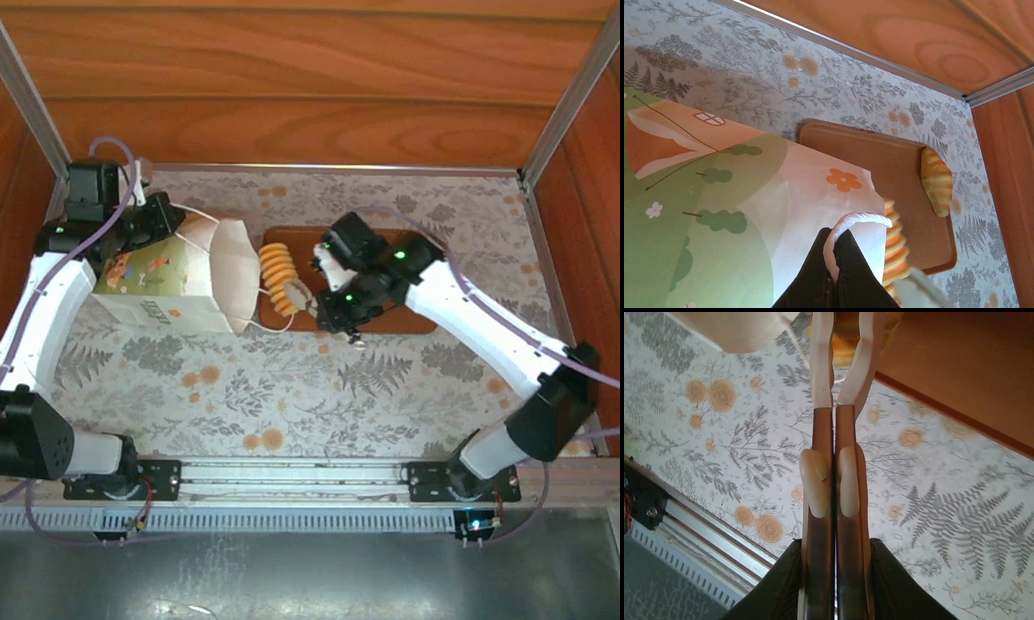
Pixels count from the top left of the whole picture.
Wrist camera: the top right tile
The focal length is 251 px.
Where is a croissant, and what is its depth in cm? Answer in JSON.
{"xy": [936, 181], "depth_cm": 52.3}
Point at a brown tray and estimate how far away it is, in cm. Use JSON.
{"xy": [880, 160], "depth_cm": 49.8}
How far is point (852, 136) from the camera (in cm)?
47.4
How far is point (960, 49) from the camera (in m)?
0.63
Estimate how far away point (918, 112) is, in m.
0.63
